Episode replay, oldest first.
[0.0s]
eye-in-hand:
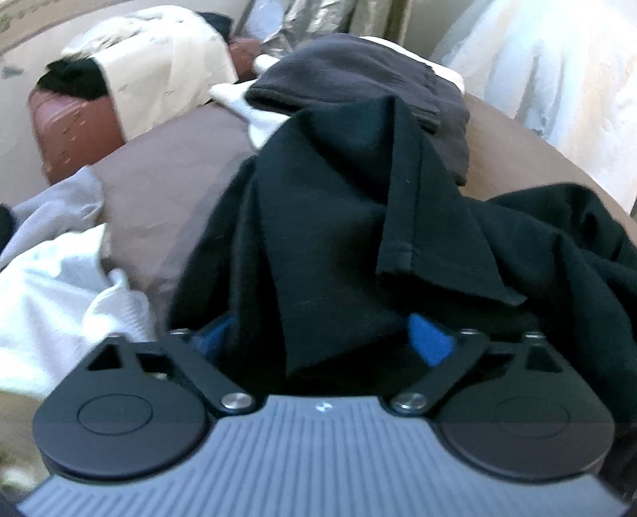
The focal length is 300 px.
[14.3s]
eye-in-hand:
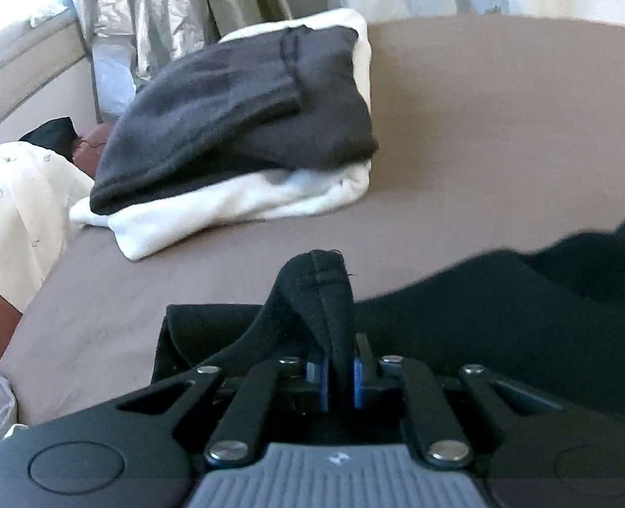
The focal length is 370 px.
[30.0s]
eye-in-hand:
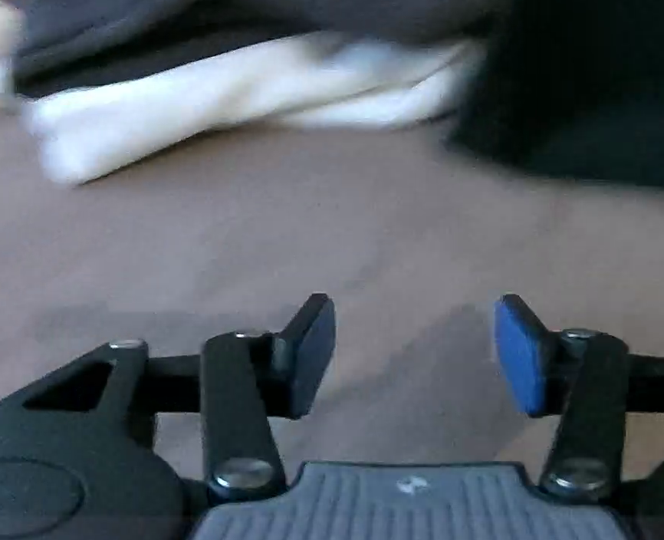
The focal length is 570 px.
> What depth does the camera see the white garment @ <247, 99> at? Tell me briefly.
Around 240 millimetres.
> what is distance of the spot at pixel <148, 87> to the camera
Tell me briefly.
Roughly 246 millimetres from the viewpoint.
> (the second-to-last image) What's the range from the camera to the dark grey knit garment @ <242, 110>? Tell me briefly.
Estimated at 314 millimetres.
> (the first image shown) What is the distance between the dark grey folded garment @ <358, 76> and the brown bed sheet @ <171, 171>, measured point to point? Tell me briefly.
235 millimetres or so.
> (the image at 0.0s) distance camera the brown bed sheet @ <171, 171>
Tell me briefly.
273 millimetres, roughly.
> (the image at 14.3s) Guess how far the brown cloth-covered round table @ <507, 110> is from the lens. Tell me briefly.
Around 357 millimetres.
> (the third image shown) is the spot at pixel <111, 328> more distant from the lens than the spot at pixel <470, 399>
Yes.
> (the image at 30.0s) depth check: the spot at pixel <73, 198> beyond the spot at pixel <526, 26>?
Yes.
